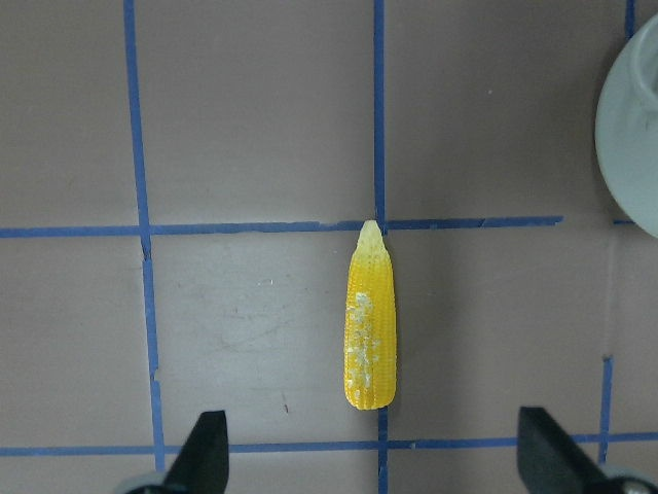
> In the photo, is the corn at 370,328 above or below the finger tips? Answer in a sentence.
The corn at 370,328 appears above the finger tips in the photo.
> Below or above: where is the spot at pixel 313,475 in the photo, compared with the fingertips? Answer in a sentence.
The spot at pixel 313,475 appears below the fingertips in the photo.
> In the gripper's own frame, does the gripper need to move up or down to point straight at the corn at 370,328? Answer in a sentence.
It's down in the gripper's frame.
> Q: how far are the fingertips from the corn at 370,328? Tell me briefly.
Roughly 242 millimeters.
